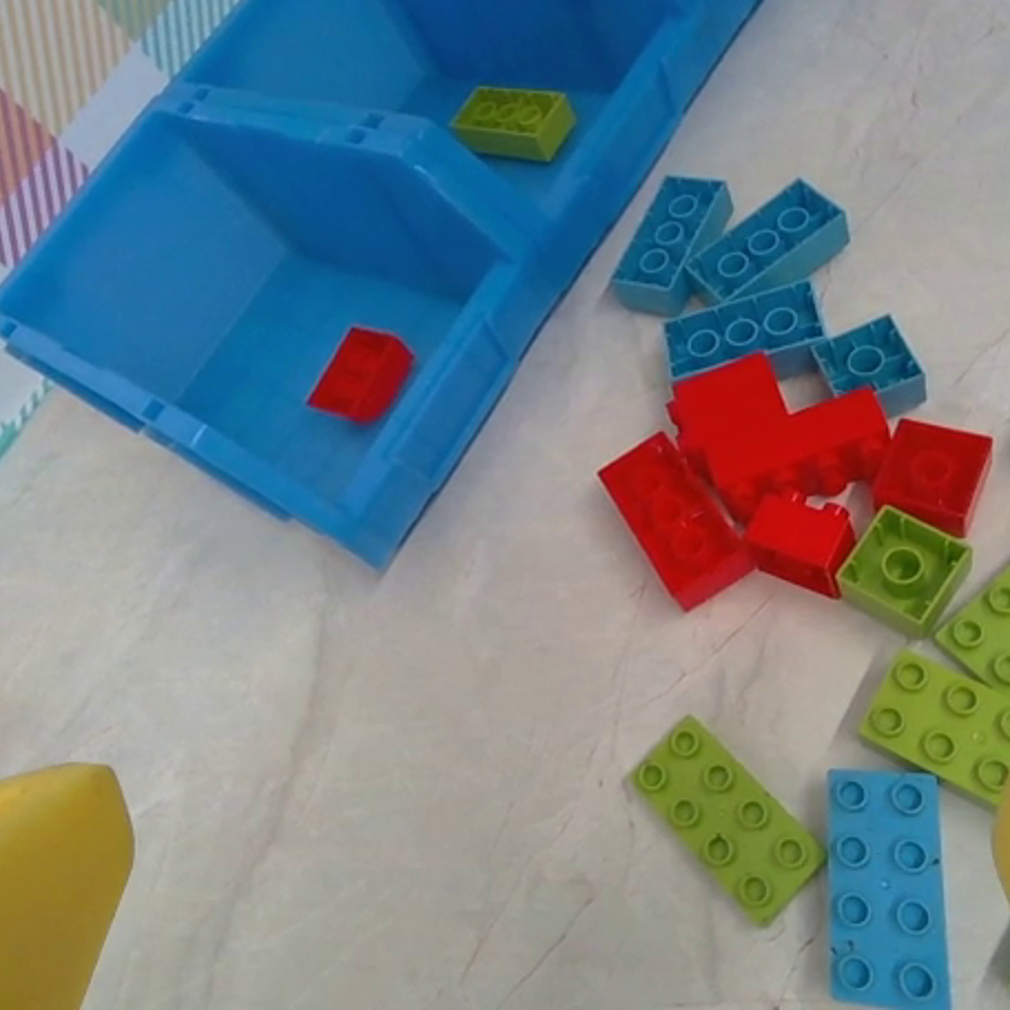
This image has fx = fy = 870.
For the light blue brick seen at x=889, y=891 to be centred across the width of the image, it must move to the left.
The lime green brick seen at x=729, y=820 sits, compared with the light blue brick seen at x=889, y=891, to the left in the photo.
